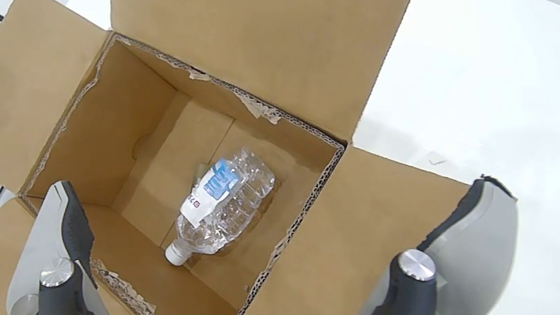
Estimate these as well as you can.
[request] Am I right that the bottle is wider than 6.3 centimeters? Yes or no?
[reply] yes
[request] How much does the bottle measure along its longest side? [cm]
[reply] 17.8
[request] Let me know the depth of the cardboard box. [cm]
[reply] 29.4
[request] Camera-to-bottle range? [cm]
[reply] 42.1
